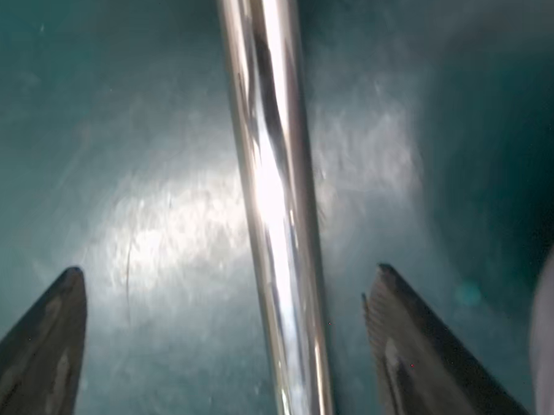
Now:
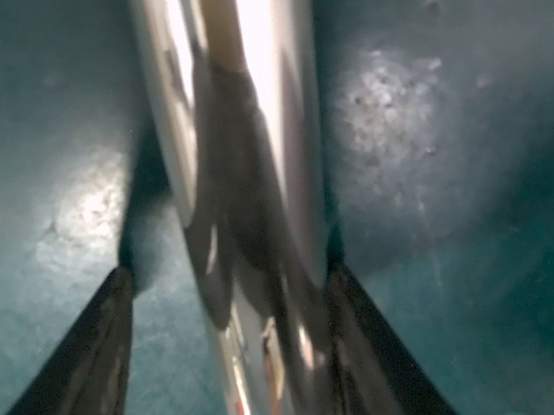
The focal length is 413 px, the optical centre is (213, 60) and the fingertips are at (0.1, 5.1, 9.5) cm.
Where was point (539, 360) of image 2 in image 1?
[479, 227]
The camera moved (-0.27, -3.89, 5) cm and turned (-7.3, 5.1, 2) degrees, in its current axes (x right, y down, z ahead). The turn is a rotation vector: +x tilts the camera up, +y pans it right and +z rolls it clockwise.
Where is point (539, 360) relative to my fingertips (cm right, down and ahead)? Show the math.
In image 1: (479, 227)
Lens distortion: small
Corrected for the turn = (479, 227) rotated by (7.3, -5.1, -2) degrees = (425, 154)
Shift in y = 154 - 360 = -206 px
Pixels from centre = 154 - 60 = 94 px
Depth = (focal length * move down - pixels from centre * move ahead) / shift = (413 * (-3.89) - 94 * 5) / (-206) = (-1606.57 - 470) / (-206) = -2076.57 / (-206) = 10.1 cm
Right of the camera ~ 8.0 cm
Down from the camera ~ 6.9 cm
From the fingertips = (right, down, depth) - fingertips = (8.0, 6.9, 10.1) - (0.1, 5.1, 9.5) = (7.9, 1.8, 0.6) cm
If I closed now, would that point be between the fingertips? no
